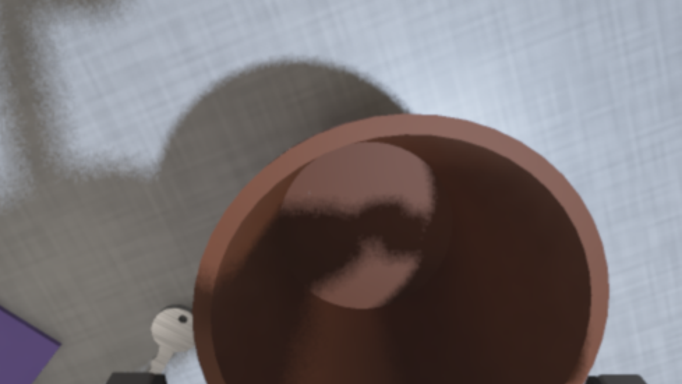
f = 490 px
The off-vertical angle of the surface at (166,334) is 90°.
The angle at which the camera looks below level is 76°.
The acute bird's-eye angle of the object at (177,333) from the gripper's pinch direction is 68°.
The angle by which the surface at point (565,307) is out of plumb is 5°.
